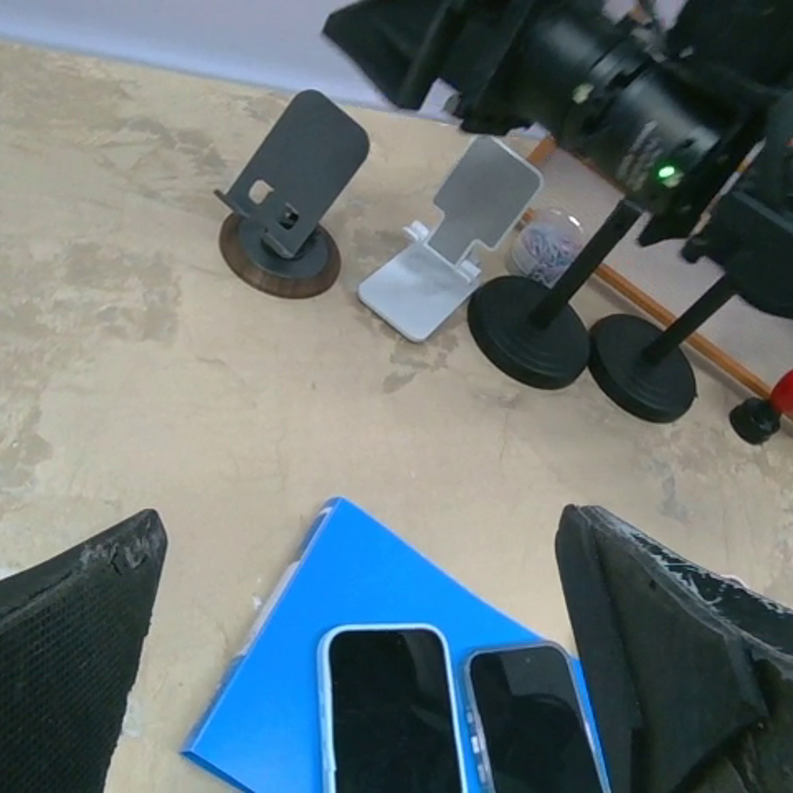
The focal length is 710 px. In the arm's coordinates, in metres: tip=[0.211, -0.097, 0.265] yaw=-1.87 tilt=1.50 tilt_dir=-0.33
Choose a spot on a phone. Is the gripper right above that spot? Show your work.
Phone: at (394, 742)
Going straight down, the gripper lands at: (193, 753)
Error right in the image ≈ 0.099 m
Error up in the image ≈ 0.013 m
Image right, in the arm's axes = (cos(yaw), sin(yaw)) = (cos(-1.87), sin(-1.87)) = (-0.295, -0.956)
Image up, in the arm's axes = (-sin(yaw), cos(yaw)) = (0.956, -0.295)
Move = error right × image right + error up × image up = 0.099 × (-0.295, -0.956) + 0.013 × (0.956, -0.295) = (-0.017, -0.098) m
Goal = tip + move = (0.211, -0.097) + (-0.017, -0.098) = (0.194, -0.195) m
Length of the move = √((-0.017)² + (-0.098)²) = 0.099 m
Lined up (within 0.02 m)? 0.099 ≥ 0.02, so no
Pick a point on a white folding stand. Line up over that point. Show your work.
White folding stand: at (423, 284)
Going straight down, the gripper lands at: (193, 753)
Error right in the image ≈ 0.120 m
Error up in the image ≈ 0.360 m
Image right, in the arm's axes = (cos(yaw), sin(yaw)) = (cos(-1.87), sin(-1.87)) = (-0.295, -0.956)
Image up, in the arm's axes = (-sin(yaw), cos(yaw)) = (0.956, -0.295)
Move = error right × image right + error up × image up = 0.120 × (-0.295, -0.956) + 0.360 × (0.956, -0.295) = (0.309, -0.221) m
Goal = tip + move = (0.211, -0.097) + (0.309, -0.221) = (0.520, -0.318) m
Length of the move = √(0.309² + (-0.221)²) = 0.380 m
Lined up to begin with (within 0.02 m)? 0.380 ≥ 0.02, so no
